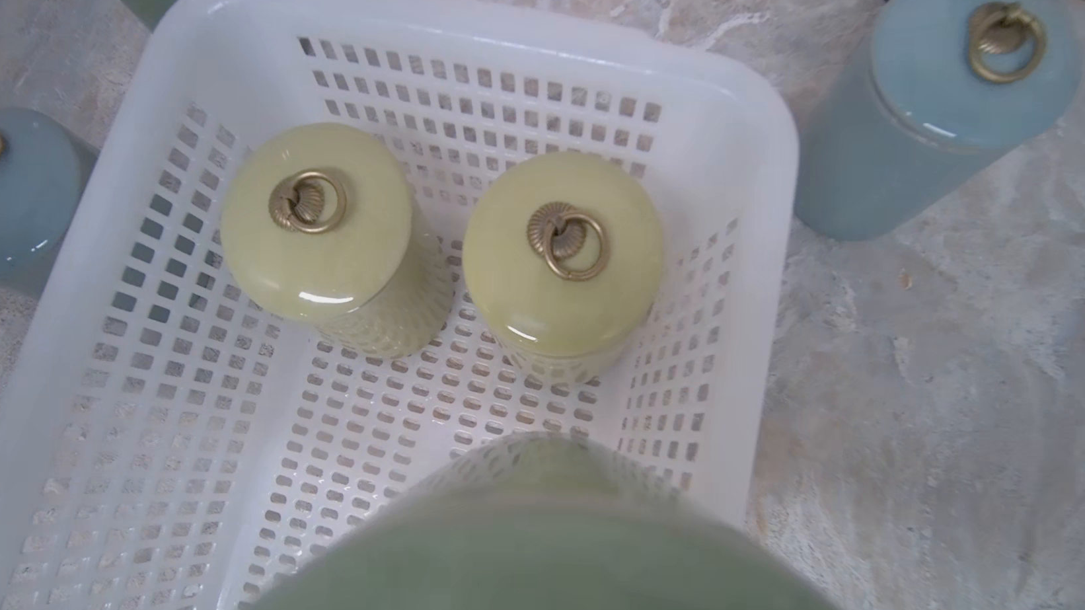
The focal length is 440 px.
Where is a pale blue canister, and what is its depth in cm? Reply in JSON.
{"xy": [959, 81], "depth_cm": 17.8}
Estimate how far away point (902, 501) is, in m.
0.241
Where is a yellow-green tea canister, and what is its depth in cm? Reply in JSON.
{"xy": [329, 241], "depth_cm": 17.7}
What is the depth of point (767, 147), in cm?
16.3
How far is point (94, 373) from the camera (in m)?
0.187
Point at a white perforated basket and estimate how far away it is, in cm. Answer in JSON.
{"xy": [197, 442], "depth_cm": 23.1}
